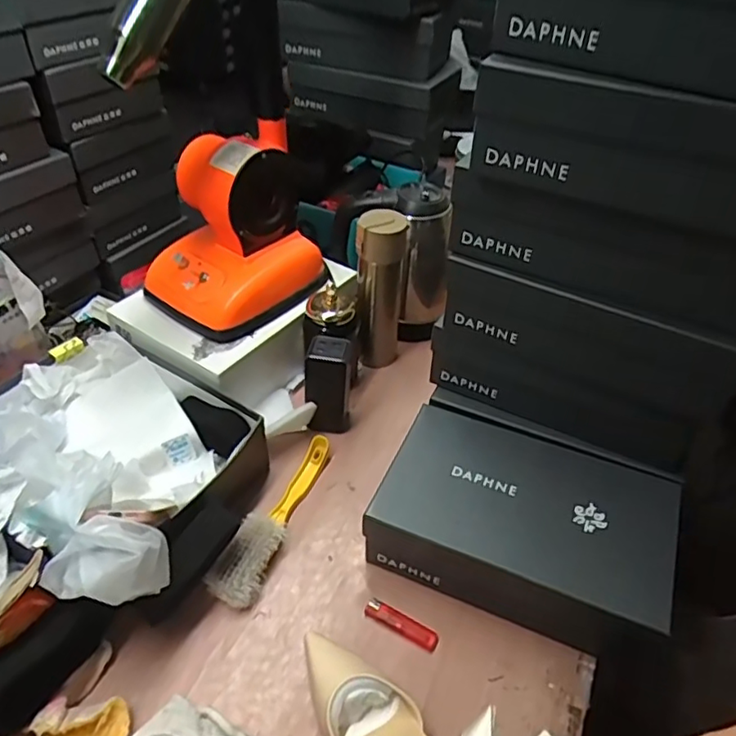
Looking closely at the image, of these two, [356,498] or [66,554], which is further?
[356,498]

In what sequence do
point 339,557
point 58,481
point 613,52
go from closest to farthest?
1. point 613,52
2. point 58,481
3. point 339,557

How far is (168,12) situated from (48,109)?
0.29 m

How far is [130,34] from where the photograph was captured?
57.0 centimetres

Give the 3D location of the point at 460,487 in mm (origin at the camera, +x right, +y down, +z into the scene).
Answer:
(100, 128, 644)

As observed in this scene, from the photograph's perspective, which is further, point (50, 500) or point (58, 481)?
point (58, 481)

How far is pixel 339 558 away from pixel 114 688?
253mm

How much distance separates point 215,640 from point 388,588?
0.19 metres

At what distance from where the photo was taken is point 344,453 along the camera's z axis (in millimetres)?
804

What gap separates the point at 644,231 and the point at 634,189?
44mm

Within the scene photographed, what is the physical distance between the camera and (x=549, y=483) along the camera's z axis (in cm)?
64.5

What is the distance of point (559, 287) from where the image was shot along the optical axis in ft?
1.93

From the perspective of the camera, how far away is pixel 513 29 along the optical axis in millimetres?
472

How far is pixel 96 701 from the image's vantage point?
562mm

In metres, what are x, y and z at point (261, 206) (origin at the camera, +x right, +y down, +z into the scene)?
(-0.138, -0.208, 0.775)

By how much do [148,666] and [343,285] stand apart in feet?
1.76

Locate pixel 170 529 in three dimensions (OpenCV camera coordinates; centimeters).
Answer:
(-19.7, 16.1, 59.8)

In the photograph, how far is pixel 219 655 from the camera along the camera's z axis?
601mm

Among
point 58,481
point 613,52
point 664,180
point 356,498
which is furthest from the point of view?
point 356,498

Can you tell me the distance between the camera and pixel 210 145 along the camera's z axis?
0.78 m

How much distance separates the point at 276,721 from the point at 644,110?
0.61 m

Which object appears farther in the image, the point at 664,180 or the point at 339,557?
the point at 339,557

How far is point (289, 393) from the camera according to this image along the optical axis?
2.820 ft
